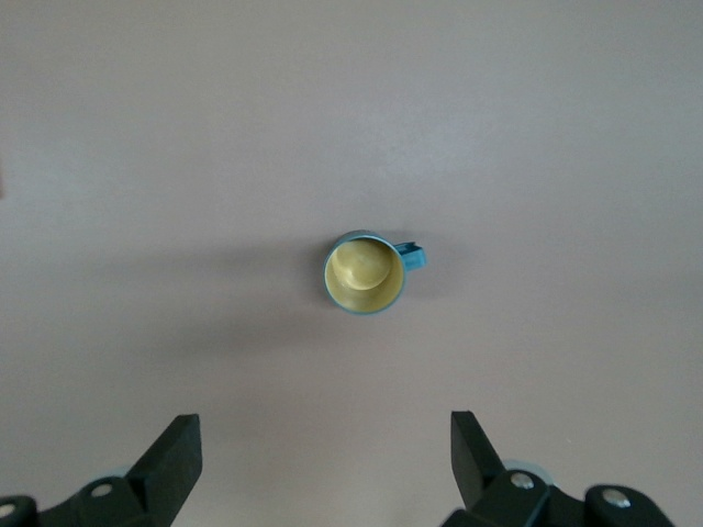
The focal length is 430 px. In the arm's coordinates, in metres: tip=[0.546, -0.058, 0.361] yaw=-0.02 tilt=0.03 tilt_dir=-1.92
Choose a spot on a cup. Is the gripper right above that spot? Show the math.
Cup: pixel (367, 268)
Going straight down, the gripper lands at: (345, 271)
Gap right in the picture: about 0.027 m
Gap up in the picture: about 0.004 m
Picture right, in the arm's axes = (cos(yaw), sin(yaw)) = (cos(-0.02), sin(-0.02)) = (1.000, -0.020)
Picture up, in the arm's axes = (-sin(yaw), cos(yaw)) = (0.020, 1.000)
Move = gap right * picture right + gap up * picture up = 0.027 * (1.000, -0.020) + 0.004 * (0.020, 1.000) = (0.027, 0.003) m
New position = tip + move = (0.546, -0.058) + (0.027, 0.003) = (0.573, -0.055) m
Distance to move = sqrt(0.027^2 + 0.003^2) = 0.027 m
Lined up (within 0.02 m)? 0.027 >= 0.02, so no
